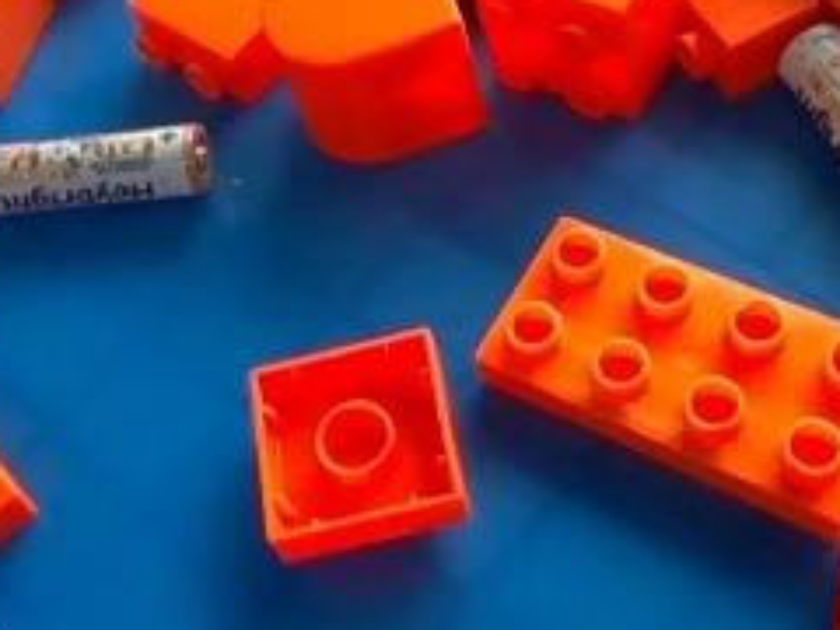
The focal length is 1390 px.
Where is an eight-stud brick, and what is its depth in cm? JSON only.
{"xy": [698, 372], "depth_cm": 20.1}
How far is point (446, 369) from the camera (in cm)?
22.1
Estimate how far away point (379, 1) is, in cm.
23.4
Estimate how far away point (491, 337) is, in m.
0.213
